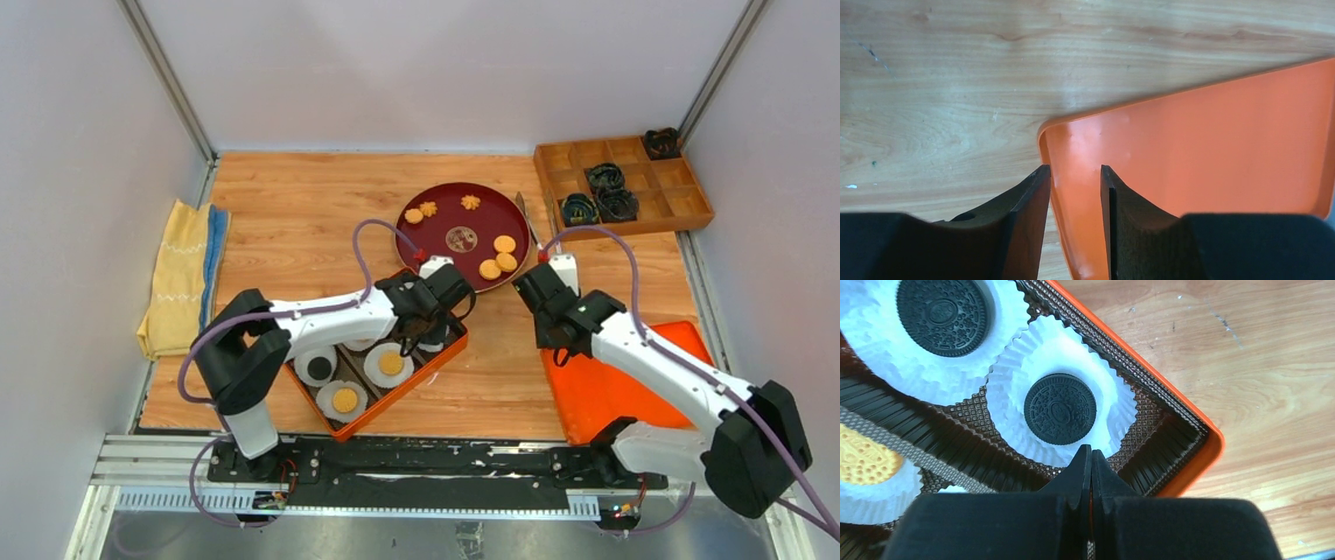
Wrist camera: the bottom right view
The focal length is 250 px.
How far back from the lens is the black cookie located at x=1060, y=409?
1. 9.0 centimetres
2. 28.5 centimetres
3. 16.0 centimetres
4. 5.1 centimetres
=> 3
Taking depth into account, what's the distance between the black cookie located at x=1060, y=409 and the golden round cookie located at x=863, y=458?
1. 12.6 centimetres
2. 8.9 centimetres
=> 1
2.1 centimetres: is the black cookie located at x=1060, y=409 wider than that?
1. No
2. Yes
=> 2
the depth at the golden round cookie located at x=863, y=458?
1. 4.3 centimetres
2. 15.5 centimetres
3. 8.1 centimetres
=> 2
